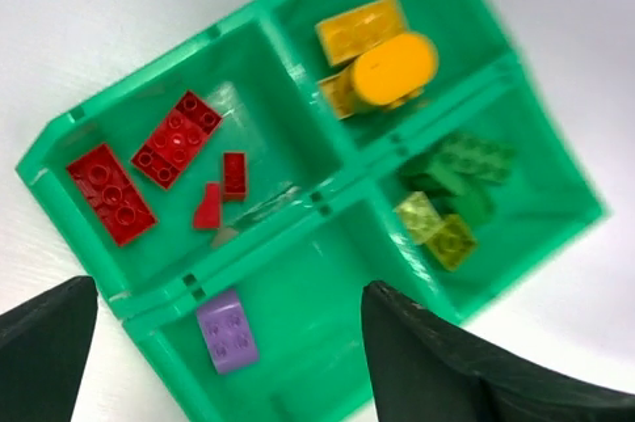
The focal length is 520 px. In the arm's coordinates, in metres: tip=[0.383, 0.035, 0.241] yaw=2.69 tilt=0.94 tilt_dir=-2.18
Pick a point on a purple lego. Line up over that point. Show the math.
Purple lego: at (221, 317)
Going straight down, the gripper lands at: (180, 269)
Offset right in the picture ≈ 0.032 m
Offset up in the picture ≈ -0.036 m
Picture right, in the arm's axes = (cos(yaw), sin(yaw)) = (cos(2.69), sin(2.69)) = (-0.900, 0.436)
Picture up, in the arm's axes = (-sin(yaw), cos(yaw)) = (-0.436, -0.900)
Move = offset right · picture right + offset up · picture up = 0.032 · (-0.900, 0.436) + (-0.036) · (-0.436, -0.900) = (-0.013, 0.046) m
New position = tip + move = (0.383, 0.035) + (-0.013, 0.046) = (0.370, 0.081) m
Length of the move = √((-0.013)² + 0.046²) = 0.048 m
Lined up before moving (within 0.02 m)? 0.048 ≥ 0.02, so no
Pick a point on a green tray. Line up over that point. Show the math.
Green tray: at (277, 402)
Going straight down, the gripper lands at: (180, 269)
Offset right in the picture ≈ 0.072 m
Offset up in the picture ≈ -0.096 m
Picture right, in the arm's axes = (cos(yaw), sin(yaw)) = (cos(2.69), sin(2.69)) = (-0.900, 0.436)
Picture up, in the arm's axes = (-sin(yaw), cos(yaw)) = (-0.436, -0.900)
Move = offset right · picture right + offset up · picture up = 0.072 · (-0.900, 0.436) + (-0.096) · (-0.436, -0.900) = (-0.023, 0.118) m
New position = tip + move = (0.383, 0.035) + (-0.023, 0.118) = (0.360, 0.153) m
Length of the move = √((-0.023)² + 0.118²) = 0.120 m
Lined up before moving (within 0.02 m)? 0.120 ≥ 0.02, so no
